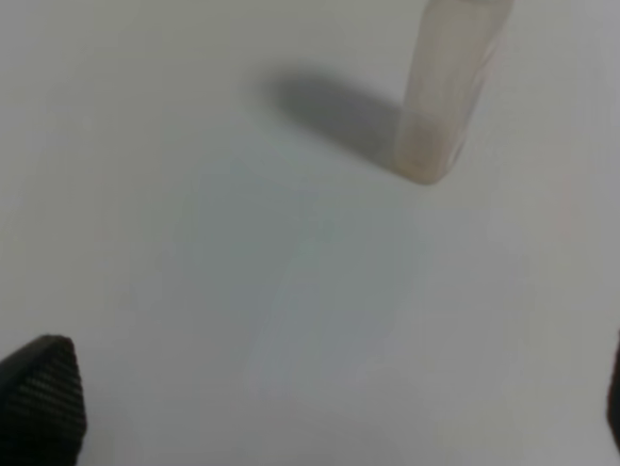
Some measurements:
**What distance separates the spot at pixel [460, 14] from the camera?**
35.3 cm.

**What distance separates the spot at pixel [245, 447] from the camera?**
34.8 cm.

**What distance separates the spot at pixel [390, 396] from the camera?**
37.3 cm.

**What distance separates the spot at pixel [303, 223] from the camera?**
44.1 cm.

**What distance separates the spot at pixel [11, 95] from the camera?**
48.9 cm.

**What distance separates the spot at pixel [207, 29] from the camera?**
55.5 cm.

